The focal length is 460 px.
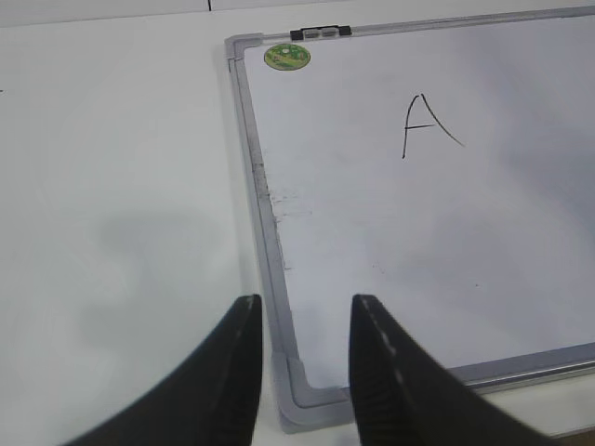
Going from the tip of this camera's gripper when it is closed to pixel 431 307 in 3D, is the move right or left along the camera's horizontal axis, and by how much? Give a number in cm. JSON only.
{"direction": "right", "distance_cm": 9.7}

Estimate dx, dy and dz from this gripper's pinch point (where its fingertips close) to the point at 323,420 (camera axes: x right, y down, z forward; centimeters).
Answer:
(1.4, 10.0, 16.6)

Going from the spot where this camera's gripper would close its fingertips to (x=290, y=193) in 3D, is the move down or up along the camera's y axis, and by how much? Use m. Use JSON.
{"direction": "up", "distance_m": 0.045}

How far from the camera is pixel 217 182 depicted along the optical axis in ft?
1.38

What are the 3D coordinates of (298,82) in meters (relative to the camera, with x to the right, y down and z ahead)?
(0.002, -0.141, 0.513)

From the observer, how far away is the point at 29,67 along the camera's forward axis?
52.8cm

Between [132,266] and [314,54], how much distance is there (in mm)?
330

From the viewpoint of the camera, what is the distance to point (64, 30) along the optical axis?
0.58 metres

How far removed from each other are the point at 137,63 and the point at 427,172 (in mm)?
353

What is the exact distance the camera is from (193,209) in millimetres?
401

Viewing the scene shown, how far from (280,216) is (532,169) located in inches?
9.50

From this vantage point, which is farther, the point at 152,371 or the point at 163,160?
the point at 163,160

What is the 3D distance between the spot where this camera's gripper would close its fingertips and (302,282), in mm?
233

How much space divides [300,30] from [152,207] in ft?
1.03

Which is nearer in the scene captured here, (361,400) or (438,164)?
(361,400)

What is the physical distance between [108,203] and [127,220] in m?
0.03

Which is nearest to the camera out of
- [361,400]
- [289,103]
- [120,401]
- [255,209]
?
[361,400]

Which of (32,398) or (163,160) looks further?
(163,160)

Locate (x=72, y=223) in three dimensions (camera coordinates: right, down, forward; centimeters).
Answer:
(-19.0, 1.3, 39.0)

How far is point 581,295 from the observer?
0.35 m

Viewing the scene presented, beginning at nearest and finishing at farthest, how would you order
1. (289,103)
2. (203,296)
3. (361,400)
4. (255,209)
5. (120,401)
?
(361,400) < (120,401) < (203,296) < (255,209) < (289,103)

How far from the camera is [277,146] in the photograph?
0.45 m

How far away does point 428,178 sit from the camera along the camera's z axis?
422 mm

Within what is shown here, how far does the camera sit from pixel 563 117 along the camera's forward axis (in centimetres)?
47.9

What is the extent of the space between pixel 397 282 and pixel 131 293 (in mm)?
203

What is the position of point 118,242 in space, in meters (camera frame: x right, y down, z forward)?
(-0.147, 0.029, 0.378)

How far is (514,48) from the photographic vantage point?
1.832ft
